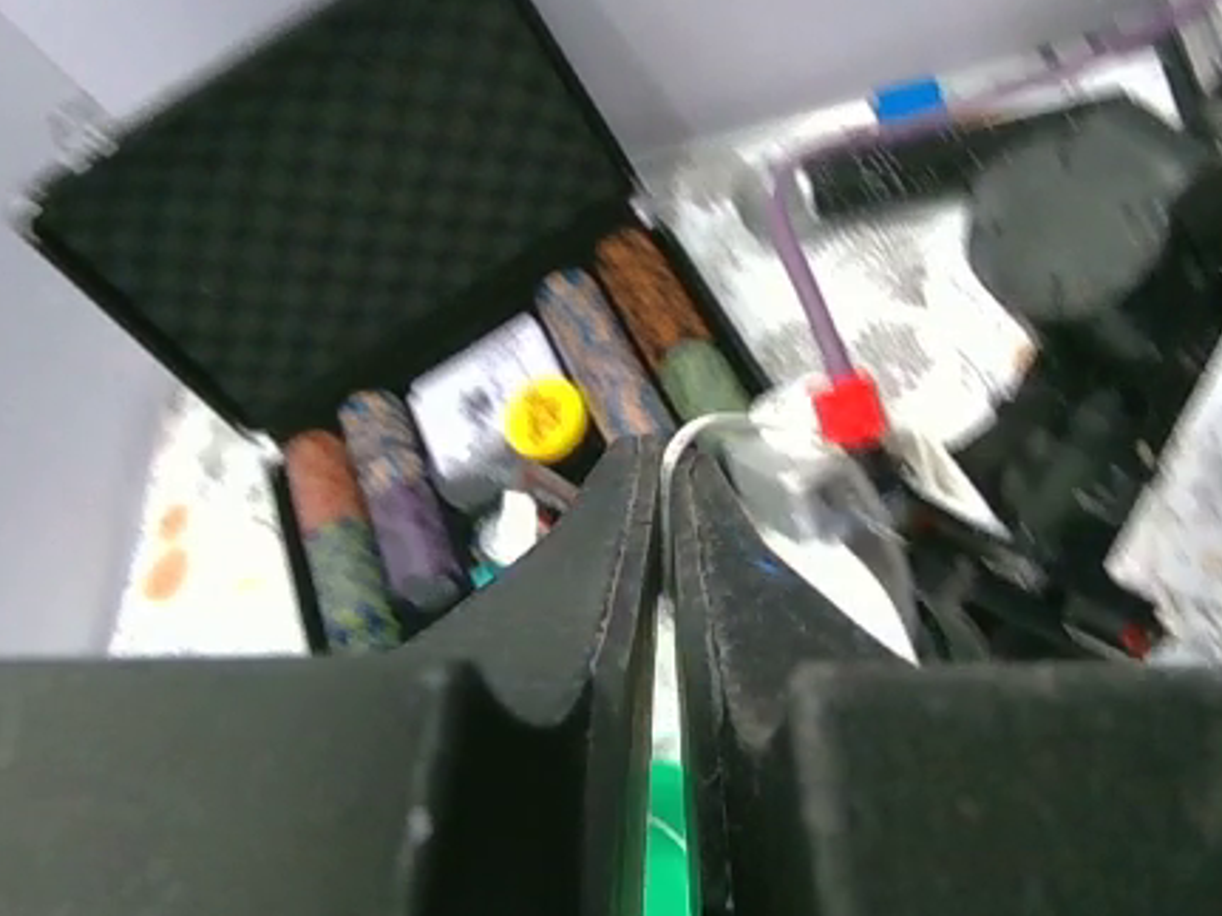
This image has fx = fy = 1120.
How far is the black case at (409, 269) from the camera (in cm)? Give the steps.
Actual size ≈ 29.9 cm
Endpoints: (202, 398), (614, 143)
Apparent size = √((614 − 202)² + (398 − 143)²) = 485 px
Distance = focal length × actual size / apparent size = 1120 × 29.9 / 485 = 69.0 cm
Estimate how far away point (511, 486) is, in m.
0.647
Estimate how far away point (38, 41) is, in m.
0.772
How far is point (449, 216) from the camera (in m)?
0.674
